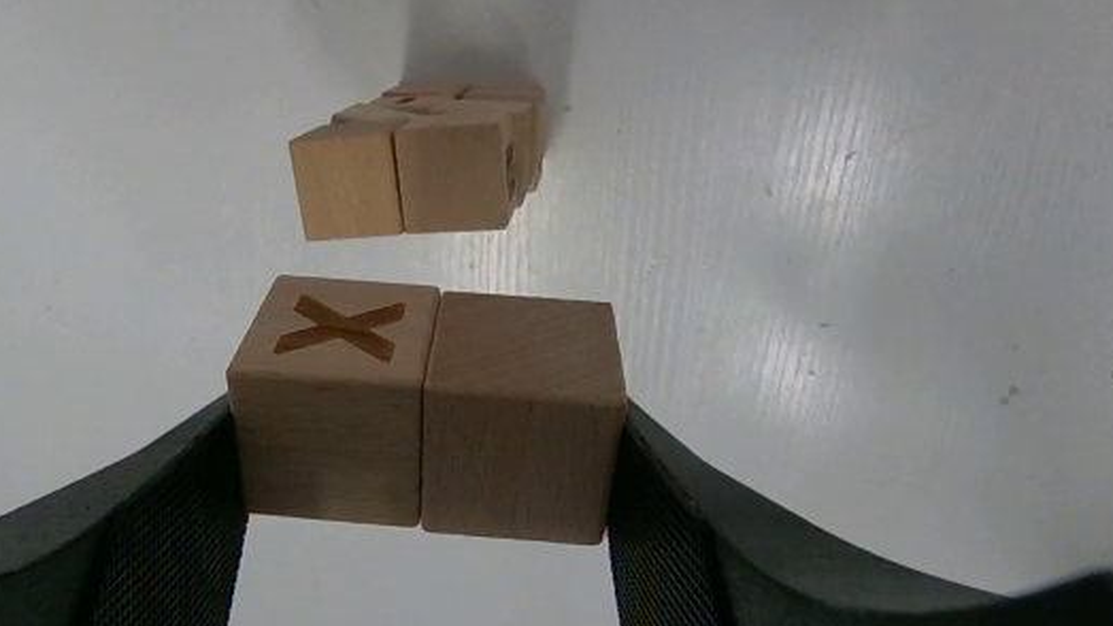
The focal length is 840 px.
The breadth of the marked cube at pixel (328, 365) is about 3.0 centimeters.
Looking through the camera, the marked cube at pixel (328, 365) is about 12.7 centimeters away.
